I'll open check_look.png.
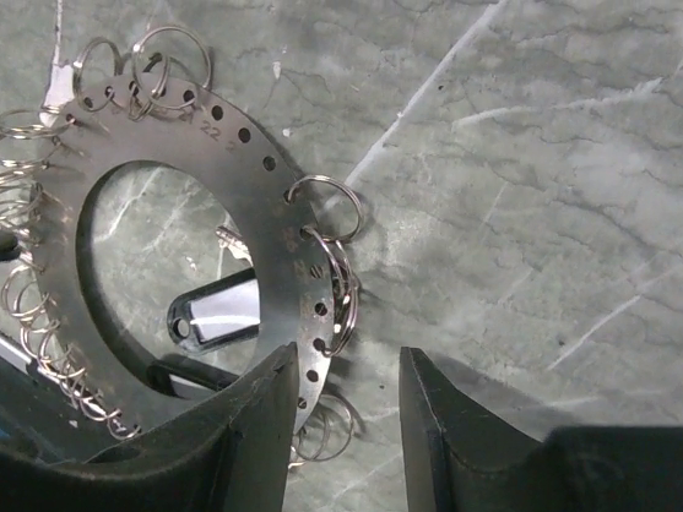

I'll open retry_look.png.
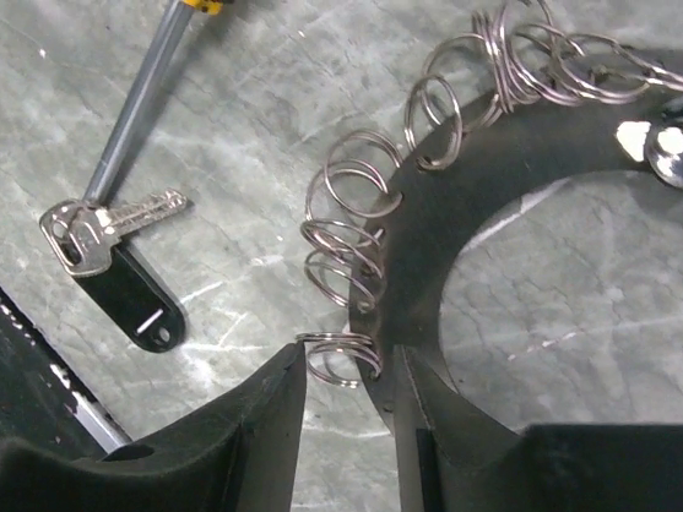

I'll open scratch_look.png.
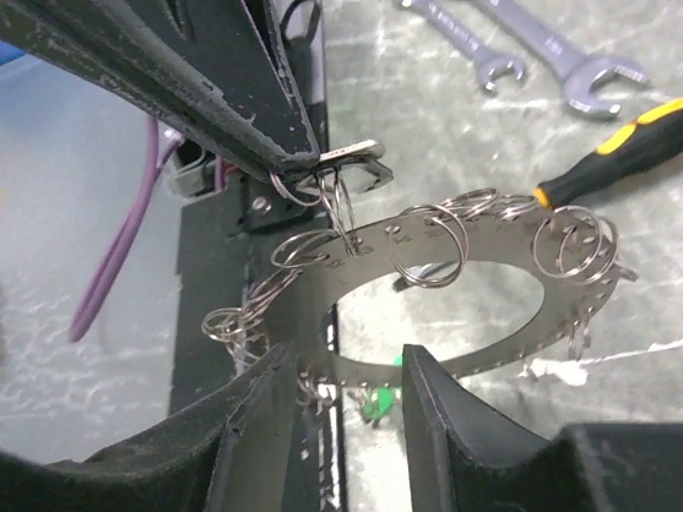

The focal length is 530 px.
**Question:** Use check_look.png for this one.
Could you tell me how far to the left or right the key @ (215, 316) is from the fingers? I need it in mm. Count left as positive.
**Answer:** +47

